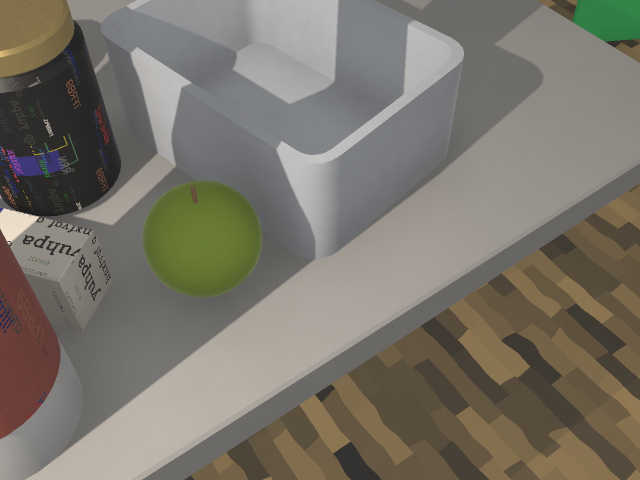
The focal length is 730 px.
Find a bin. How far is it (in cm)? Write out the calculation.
Location: (295, 97)
Opposite edges: (129, 129), (450, 129)
Size in pixels = 450 − 129 = 321 px
True size ≈ 20.6 cm
Distance = focal length × true size ÷ size in pixels = 730 × 20.6 ÷ 321 = 46.8 cm
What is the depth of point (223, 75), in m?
0.52
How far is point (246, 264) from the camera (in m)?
0.37
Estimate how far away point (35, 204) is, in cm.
41.9
